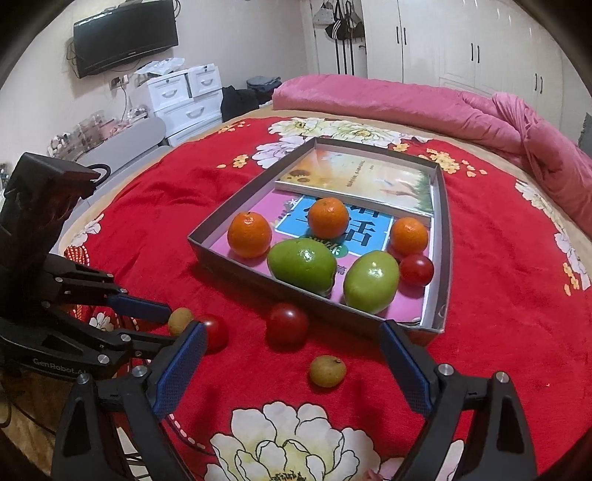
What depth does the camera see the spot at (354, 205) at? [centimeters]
25.9 cm
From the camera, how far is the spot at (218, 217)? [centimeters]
22.9 cm
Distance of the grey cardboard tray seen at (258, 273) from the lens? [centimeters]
16.2 cm
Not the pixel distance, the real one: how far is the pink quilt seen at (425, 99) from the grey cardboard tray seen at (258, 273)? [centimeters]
77.1 cm
